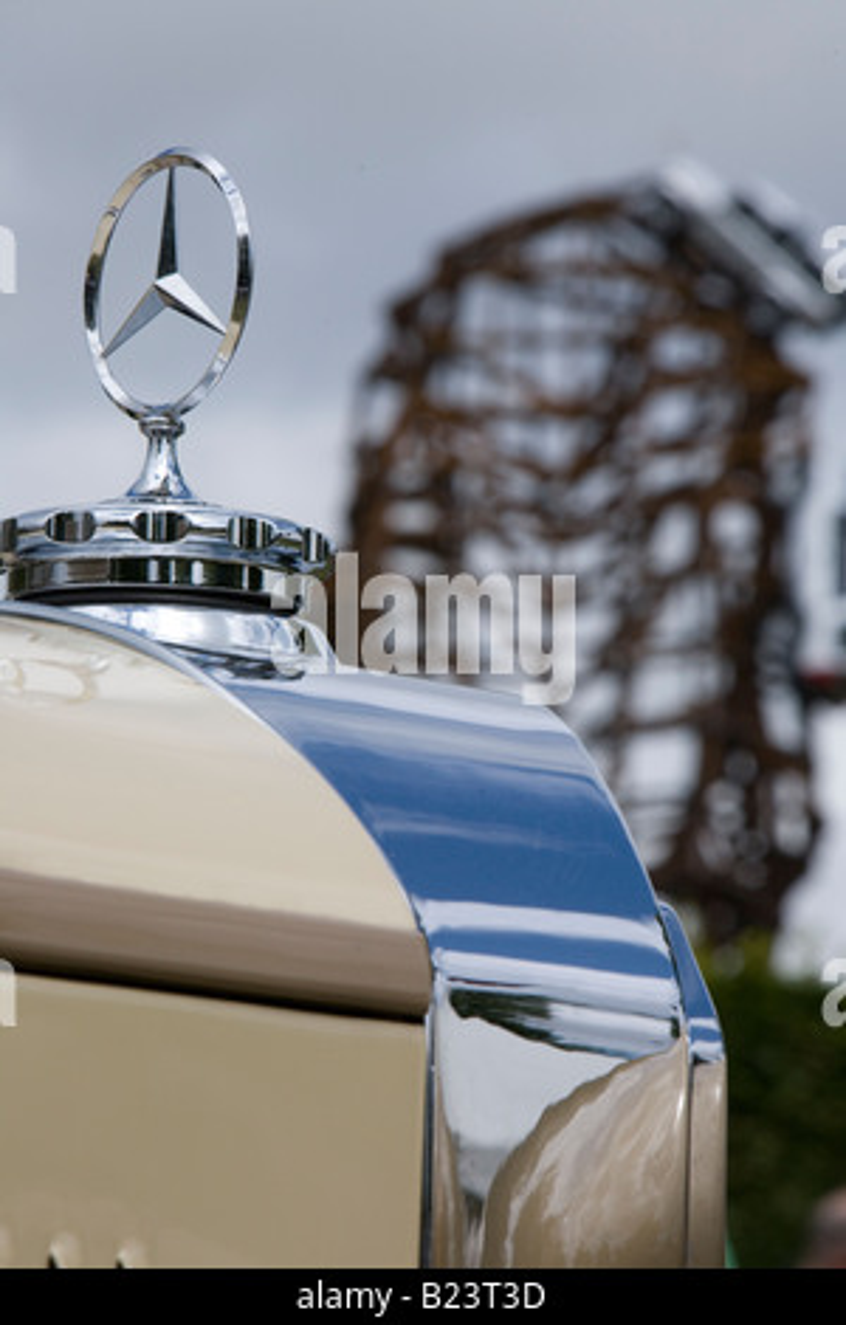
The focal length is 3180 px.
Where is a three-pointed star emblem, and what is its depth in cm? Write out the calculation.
Position in the image: (164, 286)
Edges: (108, 356), (173, 170)
Size in the image = sqrt((173 - 108)**2 + (356 - 170)**2) = 197 px
True size ~ 5.5 cm
Depth = focal length * true size / size in the image = 3180 * 5.5 / 197 = 88.8 cm
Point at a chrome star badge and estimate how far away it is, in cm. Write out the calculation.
Position in the image: (167, 291)
Edges: (148, 435), (184, 148)
Size in the image = sqrt((184 - 148)**2 + (435 - 148)**2) = 289 px
True size ~ 8.0 cm
Depth = focal length * true size / size in the image = 3180 * 8.0 / 289 = 88.0 cm
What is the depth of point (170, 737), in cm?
75.0
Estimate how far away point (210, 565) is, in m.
0.844
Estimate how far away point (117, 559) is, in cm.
83.9
